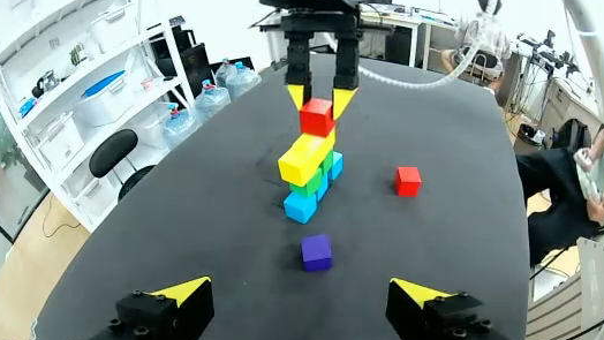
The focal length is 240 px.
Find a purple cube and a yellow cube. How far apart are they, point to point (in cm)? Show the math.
Purple cube: pixel (315, 246), depth ~ 26.0 cm
Yellow cube: pixel (300, 164), depth ~ 26.0 cm
Gap across the image ~ 9.0 cm
Depth gap = 26.0 - 26.0 = 0.0 cm
Distance = sqrt(gap across the image**2 + depth gap**2) = sqrt(9.0**2 + 0.0**2) = 9.0 cm
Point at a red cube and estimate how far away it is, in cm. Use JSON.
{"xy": [407, 175], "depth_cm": 31.2}
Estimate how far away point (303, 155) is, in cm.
27.0
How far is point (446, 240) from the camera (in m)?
0.271
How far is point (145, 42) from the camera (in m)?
1.376
